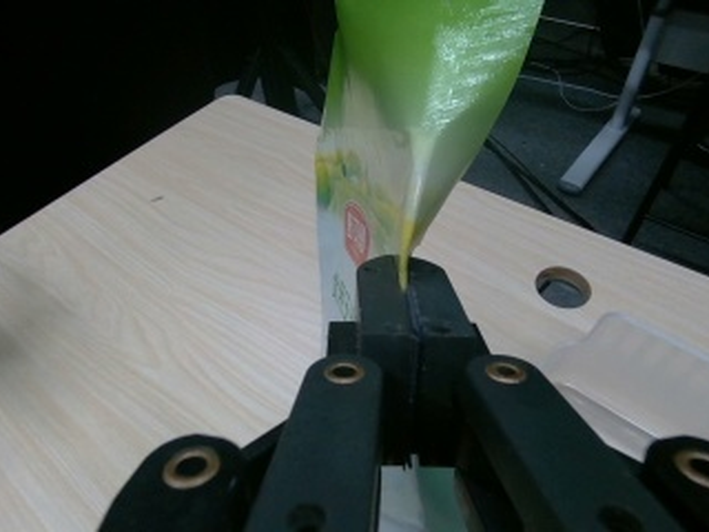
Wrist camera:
Pixel column 54, row 471 is at a depth of 36.9 centimeters.
The camera sees pixel column 76, row 326 at a depth of 45.8 centimeters.
The picture puts pixel column 111, row 397 at a depth of 40.6 centimeters.
The range from the camera to pixel column 249, row 80 is 158.7 centimeters.
The distance between the lens and pixel column 499, row 224 is 50.6 centimeters.
The range from the camera to pixel column 661, row 180 is 103.0 centimeters.
In camera coordinates, pixel column 145, row 91 has a depth of 109.6 centimeters.
